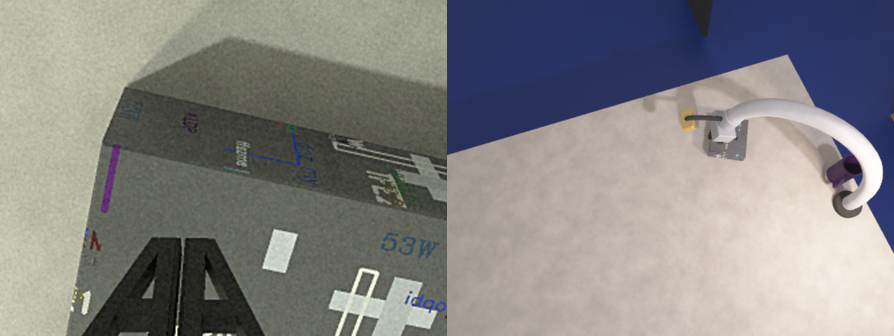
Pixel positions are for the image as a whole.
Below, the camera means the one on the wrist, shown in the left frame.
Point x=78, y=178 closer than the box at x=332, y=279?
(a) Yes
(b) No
(b) No

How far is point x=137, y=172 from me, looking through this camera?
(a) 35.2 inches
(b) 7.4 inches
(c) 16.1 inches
(b) 7.4 inches

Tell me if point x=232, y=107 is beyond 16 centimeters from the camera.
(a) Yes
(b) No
(a) Yes

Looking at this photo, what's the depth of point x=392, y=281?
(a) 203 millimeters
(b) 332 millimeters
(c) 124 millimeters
(a) 203 millimeters

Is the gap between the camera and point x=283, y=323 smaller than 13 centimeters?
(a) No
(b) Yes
(a) No

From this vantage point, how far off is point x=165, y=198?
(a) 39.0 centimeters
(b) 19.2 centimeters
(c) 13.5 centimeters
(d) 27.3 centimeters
(b) 19.2 centimeters

